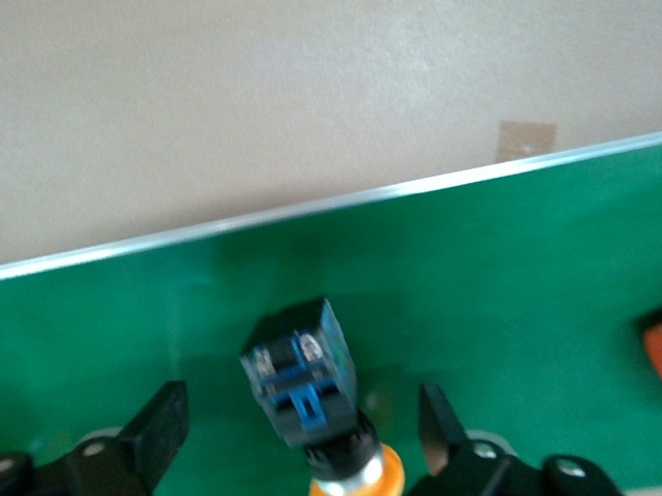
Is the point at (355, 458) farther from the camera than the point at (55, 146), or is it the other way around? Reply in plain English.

The point at (55, 146) is farther.

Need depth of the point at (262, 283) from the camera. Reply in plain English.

The depth is 15.6 centimeters.

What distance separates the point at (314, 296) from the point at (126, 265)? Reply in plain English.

About 7.5 centimeters.

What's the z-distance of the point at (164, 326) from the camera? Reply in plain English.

Somewhere near 16.3 centimeters.

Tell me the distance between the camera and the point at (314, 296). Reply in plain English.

Approximately 15.7 centimeters.

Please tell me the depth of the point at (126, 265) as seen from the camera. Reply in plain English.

About 15.7 centimeters from the camera.

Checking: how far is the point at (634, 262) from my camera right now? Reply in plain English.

The point at (634, 262) sits about 15.0 centimeters away.

